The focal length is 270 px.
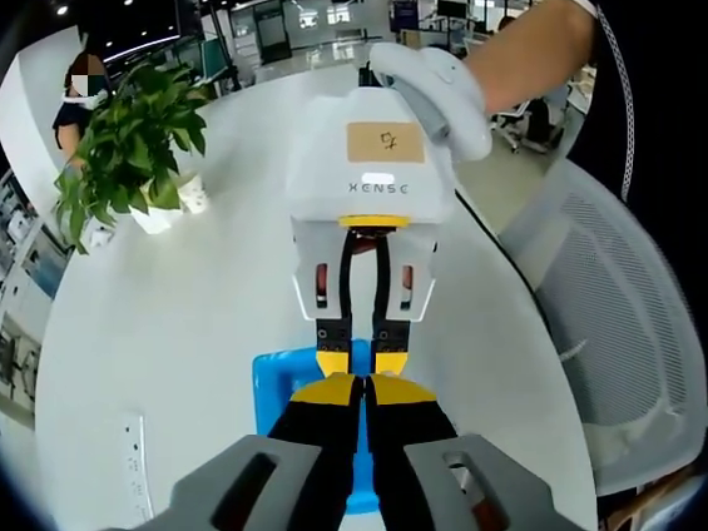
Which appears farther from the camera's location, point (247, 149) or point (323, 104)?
point (247, 149)

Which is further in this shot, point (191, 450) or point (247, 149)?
point (247, 149)

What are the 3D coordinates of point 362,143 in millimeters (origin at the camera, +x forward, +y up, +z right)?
(79, 39, 3)

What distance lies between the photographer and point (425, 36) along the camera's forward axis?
3136 mm

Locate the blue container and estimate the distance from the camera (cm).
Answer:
[273, 386], 25.9 cm

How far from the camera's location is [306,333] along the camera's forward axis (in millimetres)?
312

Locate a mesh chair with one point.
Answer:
(630, 331)

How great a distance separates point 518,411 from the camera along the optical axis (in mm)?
219

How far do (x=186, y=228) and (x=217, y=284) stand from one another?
196 millimetres

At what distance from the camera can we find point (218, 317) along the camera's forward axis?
13.24 inches

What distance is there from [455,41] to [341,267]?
5181 millimetres

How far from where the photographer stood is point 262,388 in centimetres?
23.5

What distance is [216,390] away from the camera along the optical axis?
273 millimetres

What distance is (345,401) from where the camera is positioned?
8.4 centimetres

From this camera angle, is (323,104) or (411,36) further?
(411,36)

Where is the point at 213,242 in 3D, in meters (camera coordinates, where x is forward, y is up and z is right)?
(0.427, 0.039, -0.252)

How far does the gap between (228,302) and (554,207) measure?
0.48m

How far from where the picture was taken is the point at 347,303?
16.0 centimetres

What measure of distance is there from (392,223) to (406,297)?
0.249 feet

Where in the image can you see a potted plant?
[130,143]
